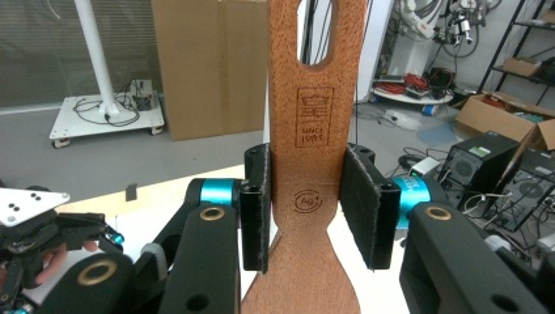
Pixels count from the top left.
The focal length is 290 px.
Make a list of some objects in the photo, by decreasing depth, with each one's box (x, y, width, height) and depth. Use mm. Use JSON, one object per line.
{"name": "white wheeled stand", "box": [370, 88, 83, 28], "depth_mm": 2705}
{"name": "open cardboard box", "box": [503, 58, 38, 19], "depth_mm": 2387}
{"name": "open cardboard box", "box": [456, 92, 99, 58], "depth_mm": 2265}
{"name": "white wheeled stand", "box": [50, 92, 115, 56], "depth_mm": 1814}
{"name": "black electronic box", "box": [437, 131, 81, 78], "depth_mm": 1398}
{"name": "black tape piece", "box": [126, 183, 11, 18], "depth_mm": 611}

